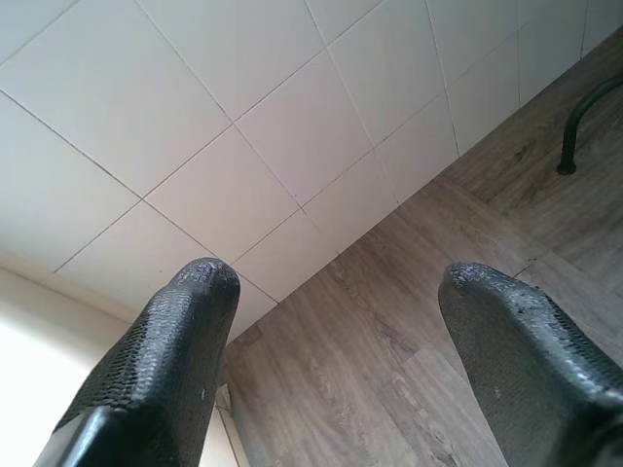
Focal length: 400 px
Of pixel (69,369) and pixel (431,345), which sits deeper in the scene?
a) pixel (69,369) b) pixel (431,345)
b
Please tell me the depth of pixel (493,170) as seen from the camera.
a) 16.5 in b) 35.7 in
b
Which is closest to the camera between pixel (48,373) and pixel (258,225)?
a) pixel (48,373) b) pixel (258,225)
a
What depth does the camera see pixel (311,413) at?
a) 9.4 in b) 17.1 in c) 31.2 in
c
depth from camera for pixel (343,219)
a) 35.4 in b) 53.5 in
a
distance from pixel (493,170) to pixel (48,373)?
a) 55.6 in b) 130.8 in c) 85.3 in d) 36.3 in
d
